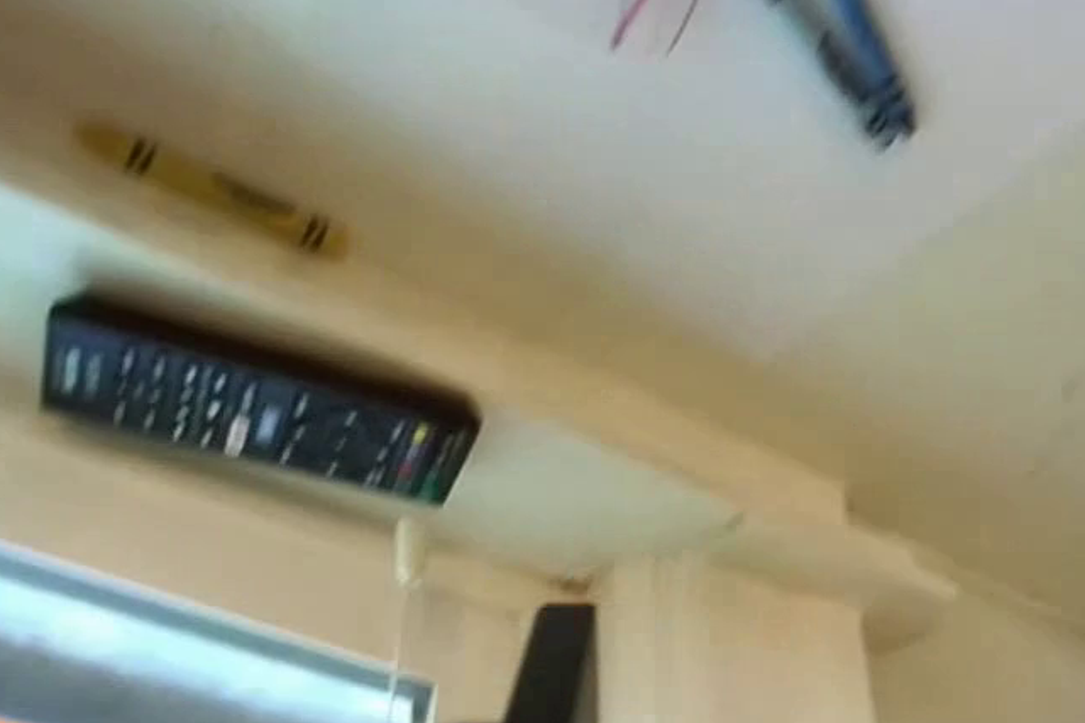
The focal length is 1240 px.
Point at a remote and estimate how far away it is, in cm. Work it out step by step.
Pixel: (258, 408)
Edge pixels: (45, 347), (466, 461)
Apparent size = sqrt((466 - 45)^2 + (461 - 347)^2) = 436 px
Real size: about 13.3 cm
Distance = focal length * real size / apparent size = 1240 * 13.3 / 436 = 37.8 cm
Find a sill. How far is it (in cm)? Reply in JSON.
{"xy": [591, 488], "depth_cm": 46.2}
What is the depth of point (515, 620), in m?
0.493
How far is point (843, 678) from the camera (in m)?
0.510
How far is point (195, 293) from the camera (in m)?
0.381
